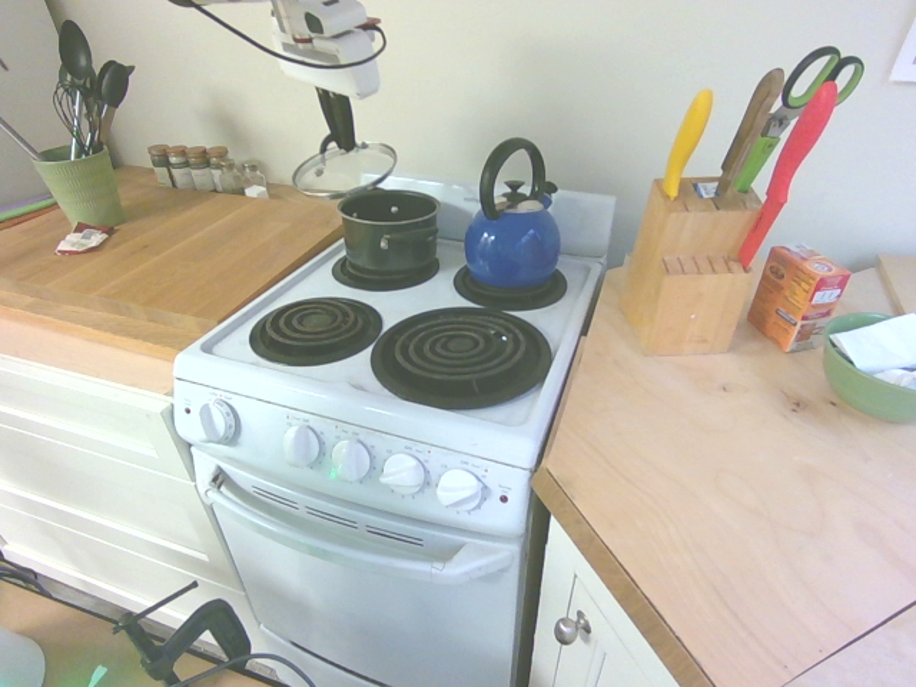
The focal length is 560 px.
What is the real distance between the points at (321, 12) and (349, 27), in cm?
3.6
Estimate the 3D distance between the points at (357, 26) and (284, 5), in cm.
9.2
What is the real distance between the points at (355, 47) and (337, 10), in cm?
4.4
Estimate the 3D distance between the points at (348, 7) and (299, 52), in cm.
12.1
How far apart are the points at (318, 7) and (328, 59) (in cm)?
6.3
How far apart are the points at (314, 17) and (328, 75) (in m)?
0.081
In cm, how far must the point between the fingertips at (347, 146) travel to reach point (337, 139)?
1.9
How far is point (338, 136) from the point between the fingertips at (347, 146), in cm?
2.4
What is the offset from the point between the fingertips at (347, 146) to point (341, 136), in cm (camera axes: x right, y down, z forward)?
-0.3, -0.5, -2.7
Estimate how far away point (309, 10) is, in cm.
67.8
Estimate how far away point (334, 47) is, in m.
0.690
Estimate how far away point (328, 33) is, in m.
0.673
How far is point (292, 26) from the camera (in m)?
0.702
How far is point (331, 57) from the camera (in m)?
0.725
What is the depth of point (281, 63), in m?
0.820
